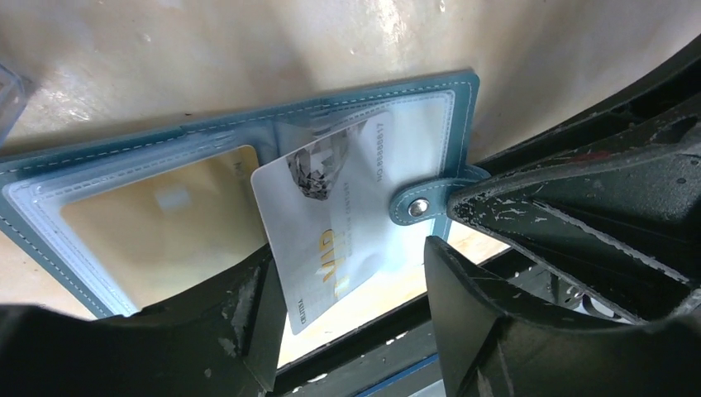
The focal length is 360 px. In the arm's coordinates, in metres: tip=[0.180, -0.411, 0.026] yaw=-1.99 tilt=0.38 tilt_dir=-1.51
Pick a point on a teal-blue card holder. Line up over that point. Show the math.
Teal-blue card holder: at (463, 92)
Going straight down, the gripper lands at: (356, 244)
Offset right in the image ~ 0.043 m
Offset up in the image ~ 0.058 m
Image right, in the arm's axes = (cos(yaw), sin(yaw)) = (cos(-1.99), sin(-1.99)) = (-0.407, -0.913)
Image up, in the arm's axes = (-sin(yaw), cos(yaw)) = (0.913, -0.407)
Move = offset right * image right + offset up * image up = 0.043 * (-0.407, -0.913) + 0.058 * (0.913, -0.407) = (0.035, -0.063) m
Goal = tip + move = (0.180, -0.411) + (0.035, -0.063) = (0.215, -0.474) m
Length of the move = sqrt(0.035**2 + (-0.063)**2) = 0.072 m
Lined up already (within 0.02 m)? 0.072 >= 0.02, so no
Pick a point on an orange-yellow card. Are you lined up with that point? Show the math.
Orange-yellow card: at (165, 224)
Going straight down, the gripper lands at: (356, 244)
Offset right in the image ~ -0.067 m
Offset up in the image ~ 0.025 m
Image right, in the arm's axes = (cos(yaw), sin(yaw)) = (cos(-1.99), sin(-1.99)) = (-0.407, -0.913)
Image up, in the arm's axes = (-sin(yaw), cos(yaw)) = (0.913, -0.407)
Move = offset right * image right + offset up * image up = -0.067 * (-0.407, -0.913) + 0.025 * (0.913, -0.407) = (0.050, 0.051) m
Goal = tip + move = (0.180, -0.411) + (0.050, 0.051) = (0.230, -0.360) m
Length of the move = sqrt(0.050**2 + 0.051**2) = 0.071 m
Lined up (within 0.02 m)? 0.071 >= 0.02, so no
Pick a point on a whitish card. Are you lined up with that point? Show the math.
Whitish card: at (331, 208)
Going straight down, the gripper lands at: (356, 244)
Offset right in the image ~ -0.010 m
Offset up in the image ~ 0.026 m
Image right, in the arm's axes = (cos(yaw), sin(yaw)) = (cos(-1.99), sin(-1.99)) = (-0.407, -0.913)
Image up, in the arm's axes = (-sin(yaw), cos(yaw)) = (0.913, -0.407)
Move = offset right * image right + offset up * image up = -0.010 * (-0.407, -0.913) + 0.026 * (0.913, -0.407) = (0.028, -0.001) m
Goal = tip + move = (0.180, -0.411) + (0.028, -0.001) = (0.208, -0.412) m
Length of the move = sqrt(0.028**2 + (-0.001)**2) = 0.028 m
Lined up (within 0.02 m)? 0.028 >= 0.02, so no
